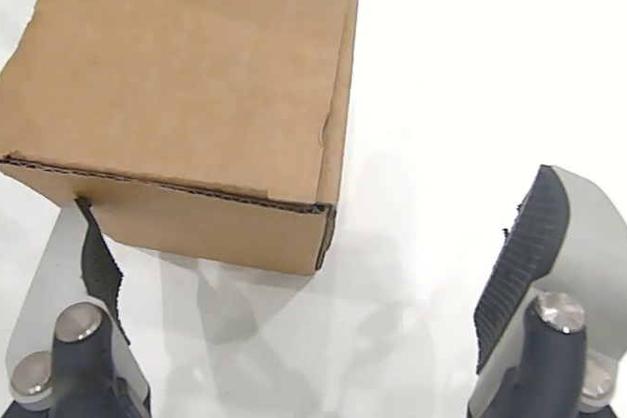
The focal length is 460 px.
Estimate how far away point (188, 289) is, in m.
0.17
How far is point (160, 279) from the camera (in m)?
0.17
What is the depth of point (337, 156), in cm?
10.9
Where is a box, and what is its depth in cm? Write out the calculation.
Pixel: (184, 83)
Endpoints: (4, 65), (347, 110)
Apparent span = sqrt((347 - 4)^2 + (110 - 65)^2) = 346 px
True span ≈ 8.4 cm
Depth = focal length * true span / apparent span = 460 * 8.4 / 346 = 11.2 cm
